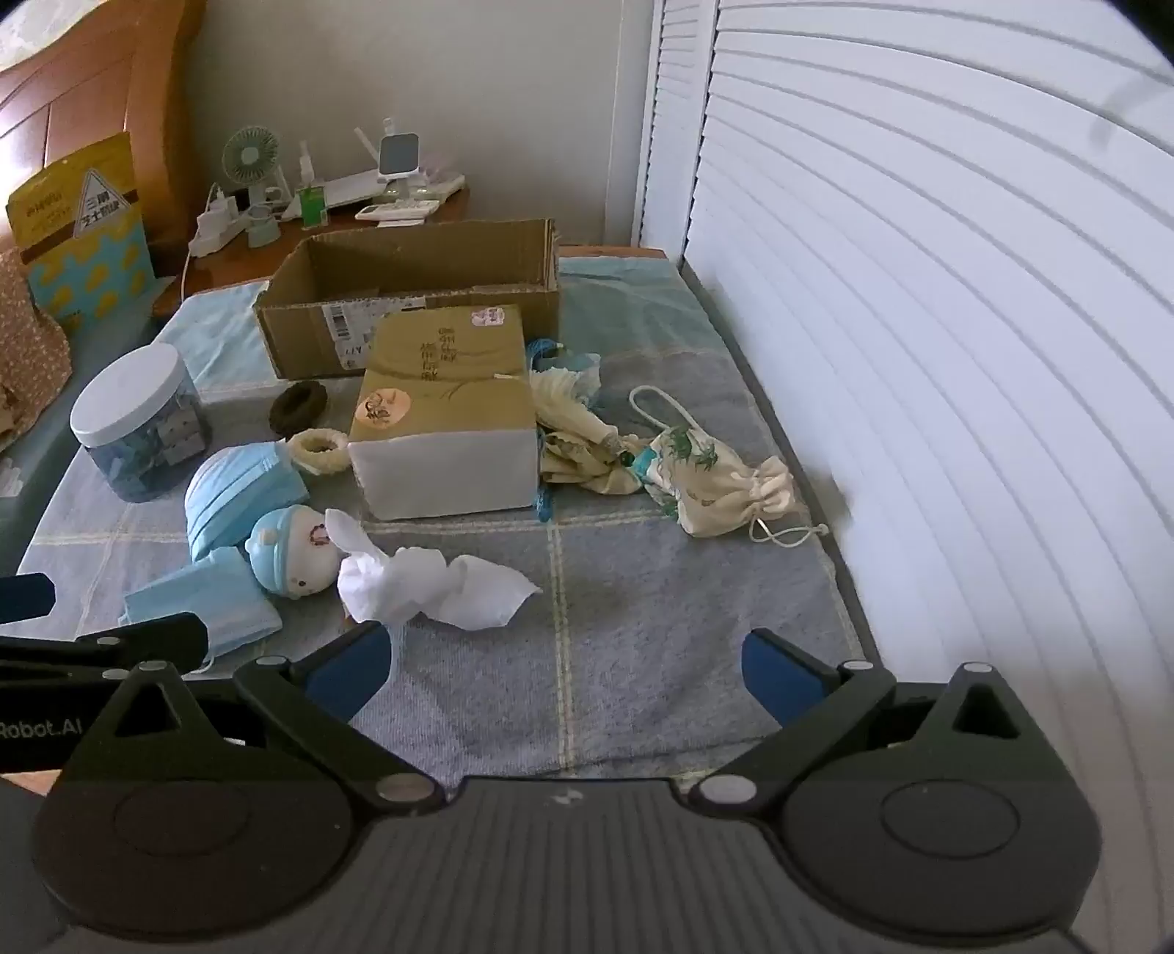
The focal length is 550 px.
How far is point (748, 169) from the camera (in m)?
0.378
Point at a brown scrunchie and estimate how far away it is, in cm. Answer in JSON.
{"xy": [295, 412], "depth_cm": 34.7}
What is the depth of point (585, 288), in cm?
47.4
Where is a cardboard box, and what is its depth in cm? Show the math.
Pixel: (442, 428)
Edges: (353, 421), (532, 402)
Apparent span = √((532 − 353)² + (421 − 402)²) = 180 px
Physical span ≈ 9.2 cm
Depth = focal length × physical span / apparent span = 550 × 9.2 / 180 = 28.1 cm
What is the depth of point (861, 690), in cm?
7.6
